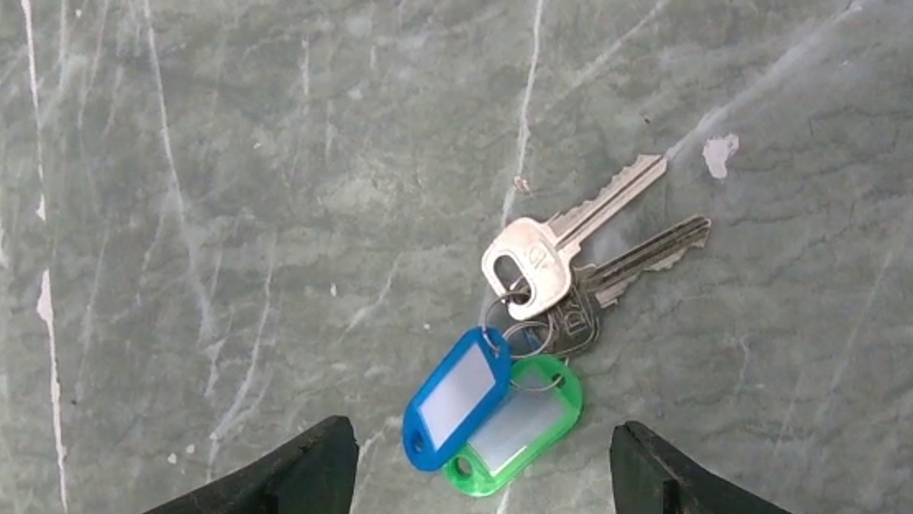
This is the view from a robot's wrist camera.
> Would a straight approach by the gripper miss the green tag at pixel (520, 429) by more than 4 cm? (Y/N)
N.
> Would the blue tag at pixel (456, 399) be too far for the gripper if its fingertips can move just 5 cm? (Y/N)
N.
